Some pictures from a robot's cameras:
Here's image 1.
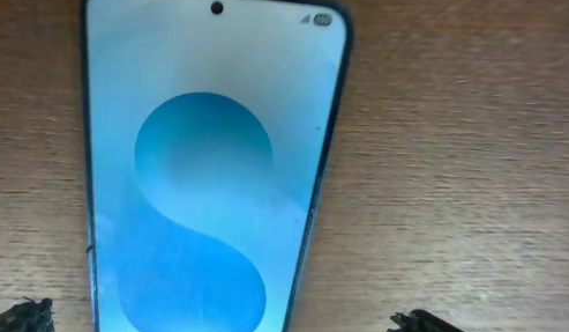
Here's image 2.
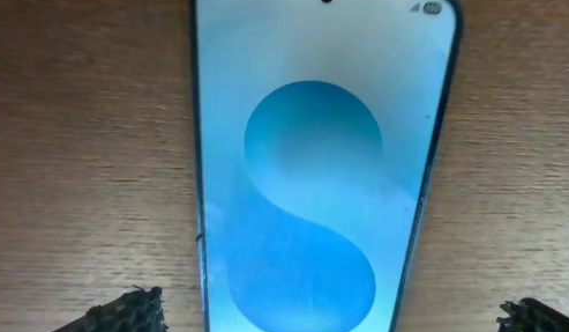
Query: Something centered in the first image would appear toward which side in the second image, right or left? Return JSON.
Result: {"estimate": "right"}
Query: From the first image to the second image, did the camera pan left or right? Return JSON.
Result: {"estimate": "left"}
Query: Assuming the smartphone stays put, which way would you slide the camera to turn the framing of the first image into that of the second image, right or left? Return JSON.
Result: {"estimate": "left"}
